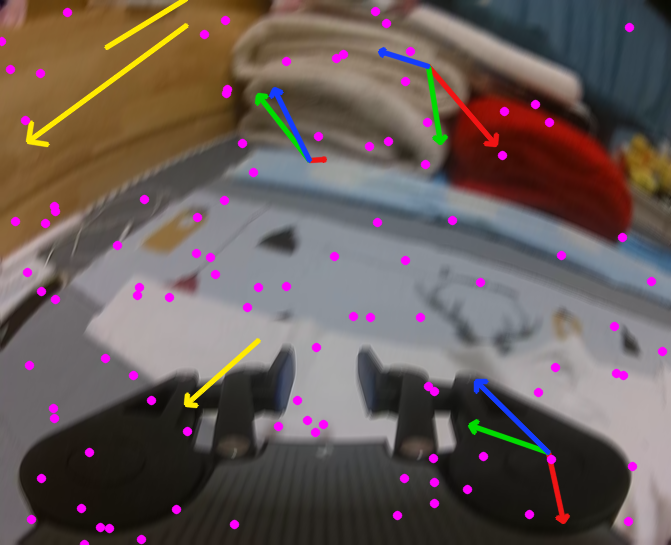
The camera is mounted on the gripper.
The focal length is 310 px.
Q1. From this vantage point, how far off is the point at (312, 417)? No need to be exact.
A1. approx. 25 cm

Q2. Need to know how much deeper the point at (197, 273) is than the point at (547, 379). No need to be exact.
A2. approx. 9 cm

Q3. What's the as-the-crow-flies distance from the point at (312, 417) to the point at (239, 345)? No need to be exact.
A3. approx. 11 cm

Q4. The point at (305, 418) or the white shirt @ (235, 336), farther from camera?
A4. the white shirt @ (235, 336)

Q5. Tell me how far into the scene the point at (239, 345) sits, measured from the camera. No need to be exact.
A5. approx. 31 cm

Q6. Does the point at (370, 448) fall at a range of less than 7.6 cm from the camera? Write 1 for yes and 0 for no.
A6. 1

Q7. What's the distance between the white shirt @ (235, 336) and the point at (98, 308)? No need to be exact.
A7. approx. 19 cm

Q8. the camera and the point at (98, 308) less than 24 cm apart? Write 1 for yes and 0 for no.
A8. 0

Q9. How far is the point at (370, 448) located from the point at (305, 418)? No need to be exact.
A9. approx. 21 cm

